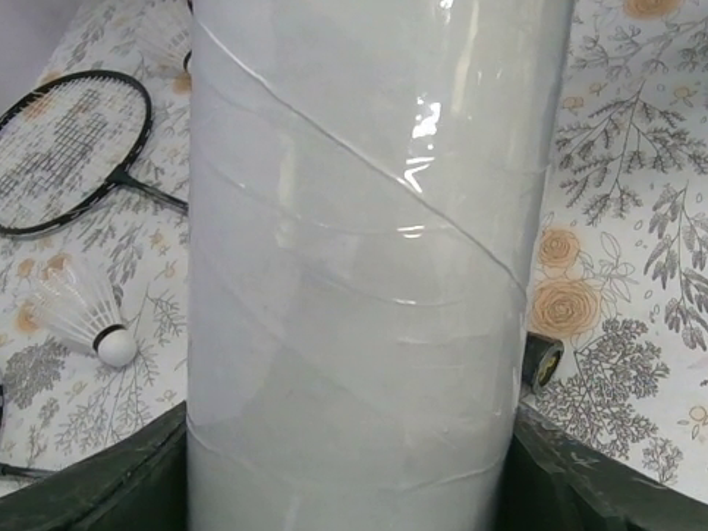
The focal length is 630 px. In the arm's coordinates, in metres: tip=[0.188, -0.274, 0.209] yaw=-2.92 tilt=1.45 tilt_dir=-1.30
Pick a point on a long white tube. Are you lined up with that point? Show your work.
Long white tube: pixel (375, 71)
Where the gripper would land if it went straight down: (354, 405)
Offset right in the picture ~ 0.033 m
Offset up in the picture ~ 0.005 m
Picture right, in the arm's axes = (cos(yaw), sin(yaw)) = (cos(-2.92), sin(-2.92)) = (-0.976, -0.220)
Picture up, in the arm's axes = (-sin(yaw), cos(yaw)) = (0.220, -0.976)
Move = offset right * picture right + offset up * picture up = 0.033 * (-0.976, -0.220) + 0.005 * (0.220, -0.976) = (-0.031, -0.012) m
Goal = tip + move = (0.188, -0.274) + (-0.031, -0.012) = (0.157, -0.286) m
Distance to move = sqrt((-0.031)**2 + (-0.012)**2) = 0.033 m
Lined up (within 0.02 m)? 0.033 >= 0.02, so no
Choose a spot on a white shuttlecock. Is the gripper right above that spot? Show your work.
White shuttlecock: pixel (74, 304)
Where the gripper would land if it went straight down: (354, 405)
Offset right in the picture ~ -0.311 m
Offset up in the picture ~ 0.219 m
Picture right, in the arm's axes = (cos(yaw), sin(yaw)) = (cos(-2.92), sin(-2.92)) = (-0.976, -0.220)
Picture up, in the arm's axes = (-sin(yaw), cos(yaw)) = (0.220, -0.976)
Move = offset right * picture right + offset up * picture up = -0.311 * (-0.976, -0.220) + 0.219 * (0.220, -0.976) = (0.352, -0.145) m
Goal = tip + move = (0.188, -0.274) + (0.352, -0.145) = (0.540, -0.419) m
Distance to move = sqrt(0.352**2 + (-0.145)**2) = 0.381 m
Lined up (within 0.02 m)? 0.381 >= 0.02, so no
